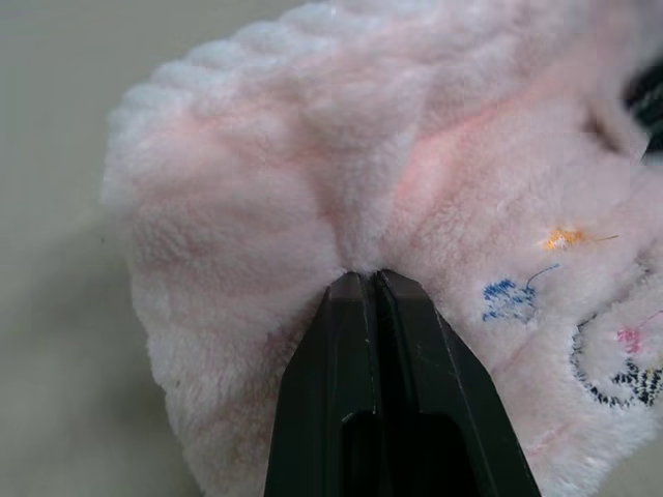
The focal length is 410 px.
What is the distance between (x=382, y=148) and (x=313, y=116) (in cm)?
1.8

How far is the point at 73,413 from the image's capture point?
0.095m

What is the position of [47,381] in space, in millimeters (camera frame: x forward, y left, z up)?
(100, 71, -33)

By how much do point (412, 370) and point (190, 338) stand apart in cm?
4.6

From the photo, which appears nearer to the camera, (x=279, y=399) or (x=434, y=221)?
(x=279, y=399)

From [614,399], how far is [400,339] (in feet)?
0.163

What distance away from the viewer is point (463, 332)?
0.086m

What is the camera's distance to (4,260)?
126 mm

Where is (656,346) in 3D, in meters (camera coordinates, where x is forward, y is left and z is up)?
(0.084, -0.068, -0.020)

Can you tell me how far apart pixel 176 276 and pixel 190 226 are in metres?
0.011

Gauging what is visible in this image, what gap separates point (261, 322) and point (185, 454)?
0.029 metres

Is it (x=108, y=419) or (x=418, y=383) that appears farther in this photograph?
(x=108, y=419)

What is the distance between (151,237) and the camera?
0.084 meters

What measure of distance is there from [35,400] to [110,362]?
2.1cm

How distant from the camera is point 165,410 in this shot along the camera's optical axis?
0.088 meters

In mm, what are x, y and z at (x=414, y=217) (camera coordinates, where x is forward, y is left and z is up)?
(96, -20, 8)

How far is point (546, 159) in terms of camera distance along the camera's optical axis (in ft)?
0.341

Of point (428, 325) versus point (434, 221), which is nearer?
point (428, 325)

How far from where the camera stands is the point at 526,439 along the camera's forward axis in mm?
78

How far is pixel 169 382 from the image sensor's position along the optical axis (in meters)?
0.081

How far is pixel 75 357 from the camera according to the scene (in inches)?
4.01
